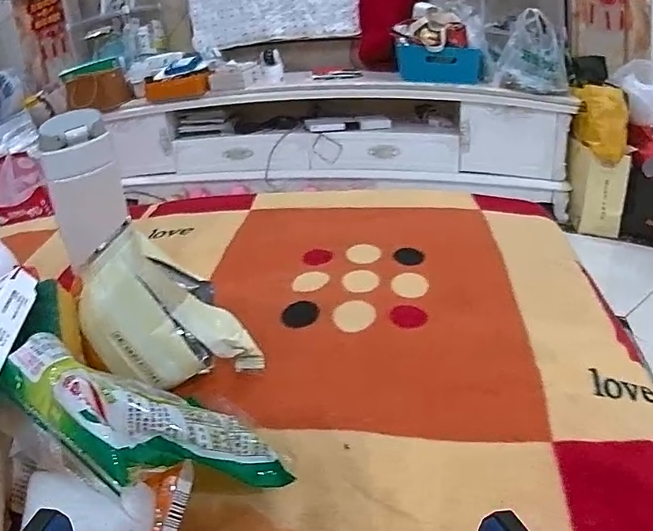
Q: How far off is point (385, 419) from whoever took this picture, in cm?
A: Point (385, 419) appears at a camera distance of 27 centimeters.
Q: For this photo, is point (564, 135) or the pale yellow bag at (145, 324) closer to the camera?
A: Of point (564, 135) and the pale yellow bag at (145, 324), the shallower in depth is the pale yellow bag at (145, 324).
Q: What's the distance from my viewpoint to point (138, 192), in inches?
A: From where the picture was taken, point (138, 192) is about 76 inches away.
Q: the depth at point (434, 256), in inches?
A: Point (434, 256) lies at roughly 18 inches from the camera.
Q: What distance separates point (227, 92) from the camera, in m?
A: From where the picture was taken, point (227, 92) is about 1.72 meters away.
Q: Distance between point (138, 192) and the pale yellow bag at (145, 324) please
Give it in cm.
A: distance from point (138, 192) to the pale yellow bag at (145, 324) is roughly 184 centimeters
